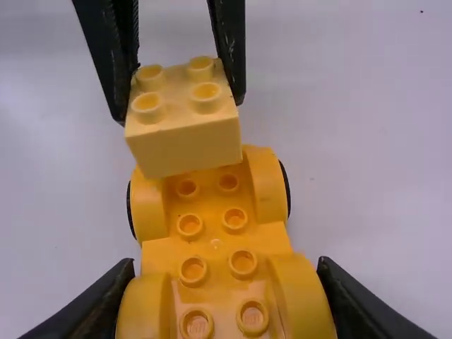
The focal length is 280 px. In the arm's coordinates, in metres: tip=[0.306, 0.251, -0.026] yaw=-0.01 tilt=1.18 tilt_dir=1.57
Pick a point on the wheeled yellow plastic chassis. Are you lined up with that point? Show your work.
Wheeled yellow plastic chassis: at (214, 236)
Where the gripper would land if lowered straight down: (229, 274)
Gap right in the picture ≈ -0.004 m
Gap up in the picture ≈ 0.010 m
Picture right, in the arm's axes = (cos(yaw), sin(yaw)) = (cos(-0.01), sin(-0.01)) = (1.000, -0.010)
Picture up, in the arm's axes = (-sin(yaw), cos(yaw)) = (0.010, 1.000)
Move = gap right * picture right + gap up * picture up = -0.004 * (1.000, -0.010) + 0.010 * (0.010, 1.000) = (-0.004, 0.010) m
New position = tip + move = (0.306, 0.251) + (-0.004, 0.010) = (0.302, 0.261) m
Distance to move = sqrt((-0.004)^2 + 0.010^2) = 0.011 m
Lined up (within 0.02 m)? 0.011 < 0.02, so yes
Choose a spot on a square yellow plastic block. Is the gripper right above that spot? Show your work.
Square yellow plastic block: at (188, 144)
Where the gripper would land if lowered straight down: (229, 274)
Gap right in the picture ≈ -0.010 m
Gap up in the picture ≈ 0.024 m
Picture right, in the arm's axes = (cos(yaw), sin(yaw)) = (cos(-0.01), sin(-0.01)) = (1.000, -0.010)
Picture up, in the arm's axes = (-sin(yaw), cos(yaw)) = (0.010, 1.000)
Move = gap right * picture right + gap up * picture up = -0.010 * (1.000, -0.010) + 0.024 * (0.010, 1.000) = (-0.010, 0.024) m
New position = tip + move = (0.306, 0.251) + (-0.010, 0.024) = (0.296, 0.275) m
Distance to move = sqrt((-0.010)^2 + 0.024^2) = 0.026 m
Lined up (within 0.02 m)? 0.026 >= 0.02, so no
